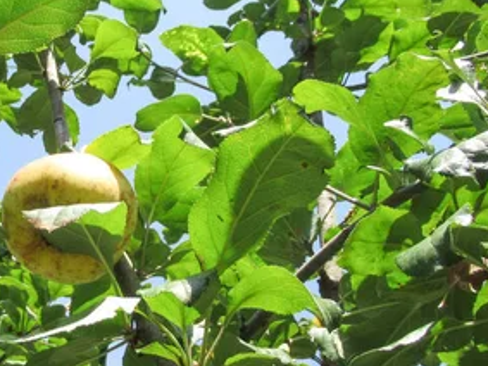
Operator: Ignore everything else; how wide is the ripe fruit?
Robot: 68 mm.
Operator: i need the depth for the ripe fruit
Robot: 718 mm.
